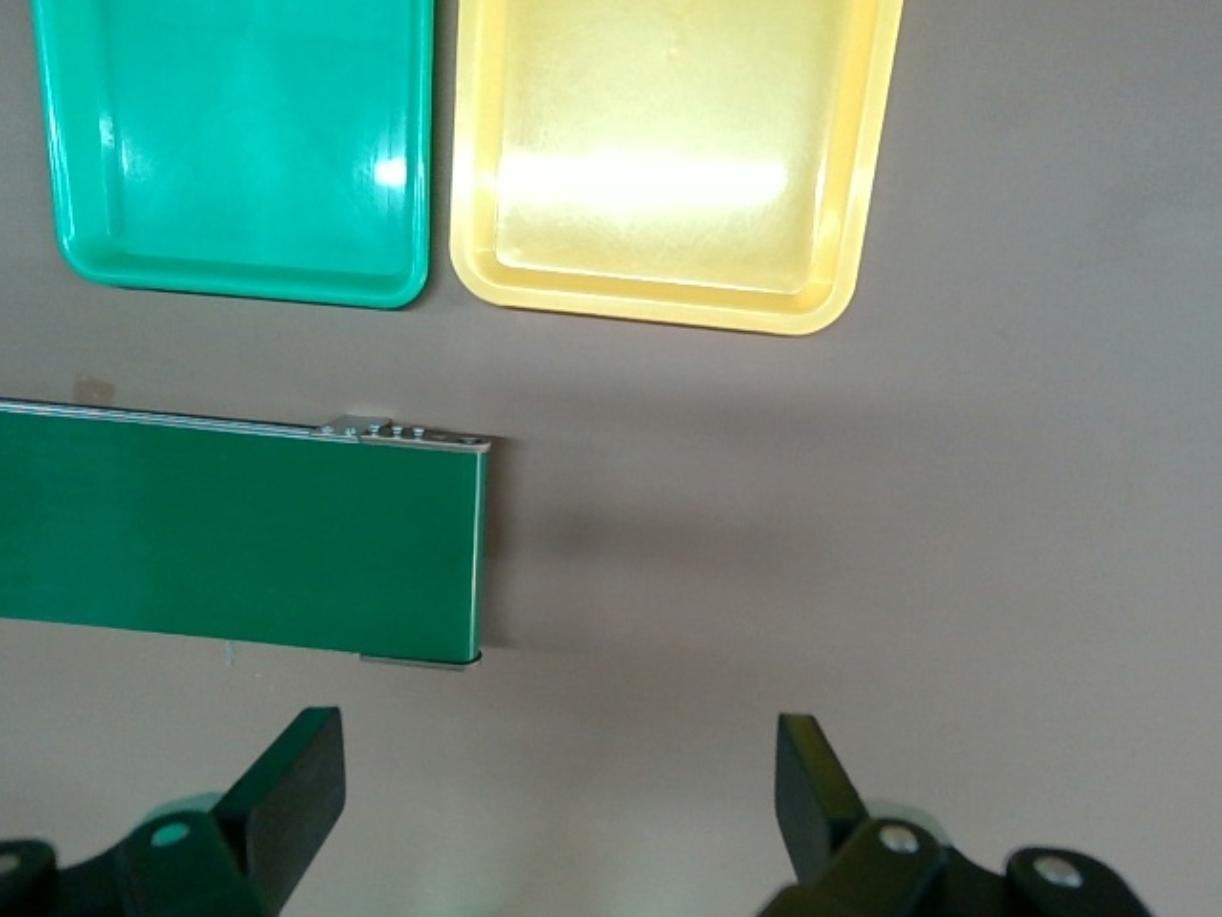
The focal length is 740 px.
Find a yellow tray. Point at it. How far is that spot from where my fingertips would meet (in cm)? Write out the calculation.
Where the fingertips would meet: at (567, 730), depth ~ 16.4 cm
Yellow tray: at (663, 157), depth ~ 48.9 cm
Ahead = object depth - fingertip depth = 48.9 - 16.4 = 32.5 cm
Right of the fingertips ~ 4.2 cm
Down from the fingertips ~ -26.2 cm
Distance = sqrt(ahead**2 + right**2 + down**2) = sqrt(32.5**2 + 4.2**2 + (-26.2)**2) = 42.0 cm
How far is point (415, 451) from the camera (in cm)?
47.3
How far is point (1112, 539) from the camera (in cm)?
54.0
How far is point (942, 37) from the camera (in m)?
0.465
